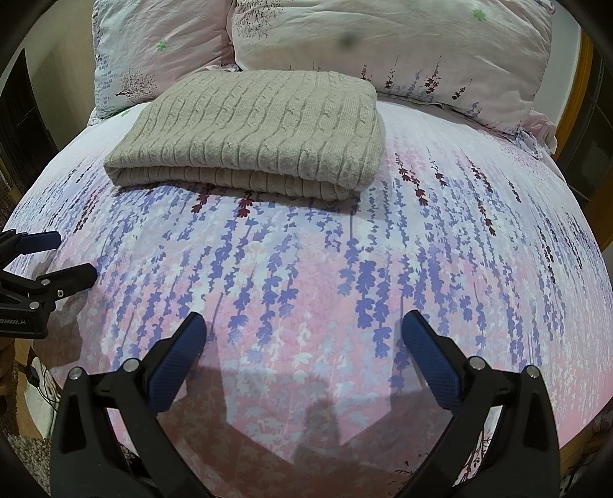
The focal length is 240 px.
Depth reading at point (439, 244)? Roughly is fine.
about 15 cm
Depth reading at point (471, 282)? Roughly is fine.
about 13 cm
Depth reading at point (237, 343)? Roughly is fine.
about 11 cm
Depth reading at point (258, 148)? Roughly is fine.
about 14 cm
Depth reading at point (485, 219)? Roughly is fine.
about 16 cm
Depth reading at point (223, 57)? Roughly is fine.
about 30 cm
